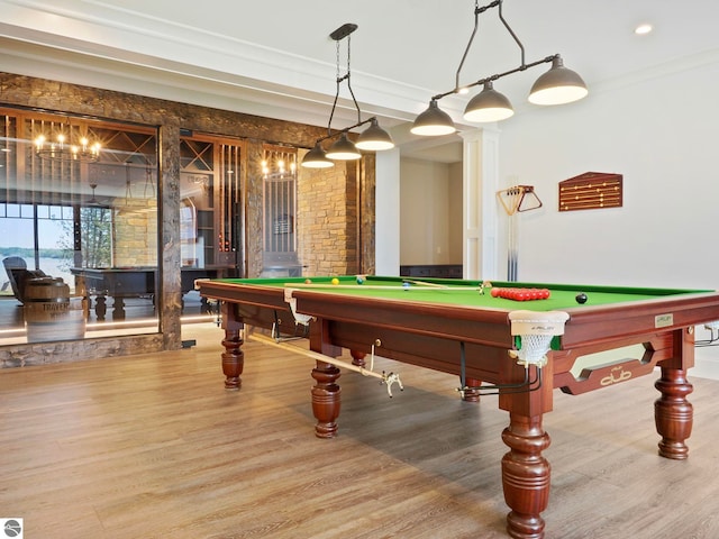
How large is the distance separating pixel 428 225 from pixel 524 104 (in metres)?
3.28

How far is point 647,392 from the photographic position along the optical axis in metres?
3.69

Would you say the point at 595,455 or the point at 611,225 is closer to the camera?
the point at 595,455

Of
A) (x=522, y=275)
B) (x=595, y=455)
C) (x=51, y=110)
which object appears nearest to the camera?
(x=595, y=455)

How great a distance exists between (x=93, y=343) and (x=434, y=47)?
4.33 metres

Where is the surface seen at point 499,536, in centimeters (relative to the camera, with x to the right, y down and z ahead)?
(50, 96, 177)

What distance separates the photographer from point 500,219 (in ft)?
20.5

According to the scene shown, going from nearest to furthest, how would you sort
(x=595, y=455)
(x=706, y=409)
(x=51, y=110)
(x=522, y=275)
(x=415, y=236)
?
(x=595, y=455) → (x=706, y=409) → (x=51, y=110) → (x=522, y=275) → (x=415, y=236)

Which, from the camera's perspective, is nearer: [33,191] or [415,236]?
[33,191]

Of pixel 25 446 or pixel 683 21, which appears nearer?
pixel 25 446

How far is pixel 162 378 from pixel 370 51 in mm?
3386

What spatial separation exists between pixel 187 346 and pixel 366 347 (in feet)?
11.8

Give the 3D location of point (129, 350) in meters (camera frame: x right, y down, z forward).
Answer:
(-2.40, 0.85, 5.14)

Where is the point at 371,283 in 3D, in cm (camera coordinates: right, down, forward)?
(9, 11, 381)

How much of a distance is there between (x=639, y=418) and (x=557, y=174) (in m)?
3.24

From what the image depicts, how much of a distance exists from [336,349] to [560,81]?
185 centimetres

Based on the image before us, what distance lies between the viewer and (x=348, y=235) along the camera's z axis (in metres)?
6.89

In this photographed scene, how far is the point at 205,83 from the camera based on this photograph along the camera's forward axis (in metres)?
5.05

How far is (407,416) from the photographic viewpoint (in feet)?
10.3

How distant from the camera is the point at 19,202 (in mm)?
4711

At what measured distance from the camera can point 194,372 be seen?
4371mm

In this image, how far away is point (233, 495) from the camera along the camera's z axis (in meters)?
2.08

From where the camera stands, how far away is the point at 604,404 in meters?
3.38
